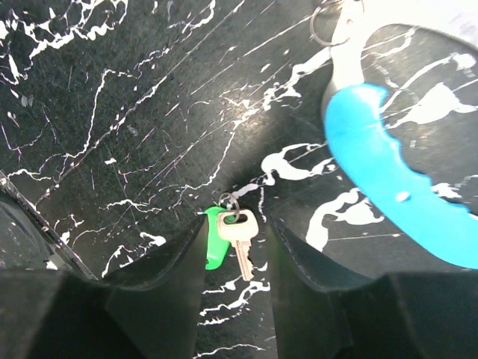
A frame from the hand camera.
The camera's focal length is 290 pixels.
With the gripper at the image centre, which of its sides is more likely to bump the light-blue strip @ (388, 187), left or right? right
Quick one: tapping the small silver key @ (240, 235) to move it nearer the light-blue strip @ (388, 187). right or left side, as seen in the image? left
